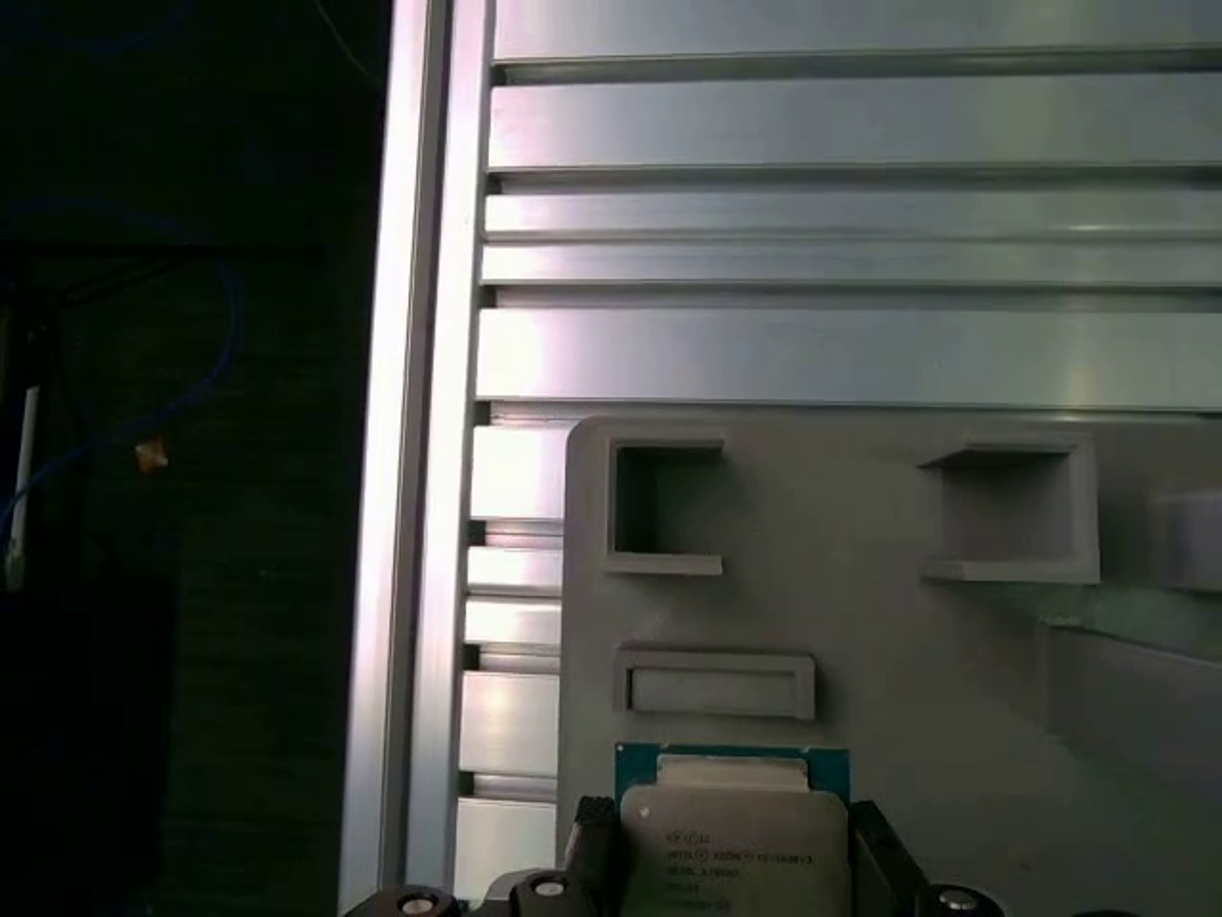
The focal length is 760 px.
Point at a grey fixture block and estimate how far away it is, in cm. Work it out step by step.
Pixel: (1020, 491)
Opposite edges: (942, 508), (1096, 508)
Apparent size = 1096 - 942 = 154 px
Physical size ≈ 4.4 cm
Depth = focal length * physical size / apparent size = 760 * 4.4 / 154 = 21.7 cm
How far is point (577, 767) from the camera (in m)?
0.228
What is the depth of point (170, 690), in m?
1.033
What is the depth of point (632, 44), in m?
0.253
